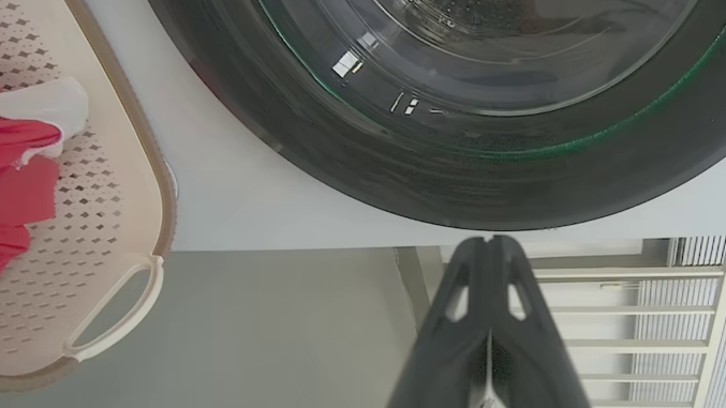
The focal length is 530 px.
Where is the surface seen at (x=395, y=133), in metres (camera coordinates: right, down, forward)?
(0.029, -0.062, 0.461)

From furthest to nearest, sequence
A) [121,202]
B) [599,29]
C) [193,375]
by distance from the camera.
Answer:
[193,375] > [121,202] > [599,29]

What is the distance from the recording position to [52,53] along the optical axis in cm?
48.6

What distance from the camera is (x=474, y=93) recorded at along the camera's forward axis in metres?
0.45

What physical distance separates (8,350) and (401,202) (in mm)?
326

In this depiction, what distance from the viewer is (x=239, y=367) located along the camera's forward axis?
0.97 m

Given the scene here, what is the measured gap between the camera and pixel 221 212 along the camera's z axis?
1.864 ft

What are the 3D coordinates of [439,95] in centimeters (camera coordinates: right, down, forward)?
(6.7, -9.6, 45.7)

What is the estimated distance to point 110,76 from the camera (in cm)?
49.6

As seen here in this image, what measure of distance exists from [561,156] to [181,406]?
670mm

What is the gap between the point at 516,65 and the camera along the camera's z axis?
1.428 ft

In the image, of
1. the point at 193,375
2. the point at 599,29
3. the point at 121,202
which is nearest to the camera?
the point at 599,29

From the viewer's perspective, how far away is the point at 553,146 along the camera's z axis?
0.43 meters

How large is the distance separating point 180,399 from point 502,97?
65.4 cm

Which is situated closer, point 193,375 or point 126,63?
point 126,63

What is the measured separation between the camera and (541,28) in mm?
417

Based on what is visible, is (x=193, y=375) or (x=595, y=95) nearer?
(x=595, y=95)

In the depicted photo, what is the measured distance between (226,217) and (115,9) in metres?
0.21

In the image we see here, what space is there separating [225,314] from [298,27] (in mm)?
601

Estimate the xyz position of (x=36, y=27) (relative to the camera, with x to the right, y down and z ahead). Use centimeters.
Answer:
(-25.6, -14.2, 47.3)

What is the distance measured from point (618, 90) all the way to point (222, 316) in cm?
72.4

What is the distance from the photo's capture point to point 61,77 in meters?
0.49
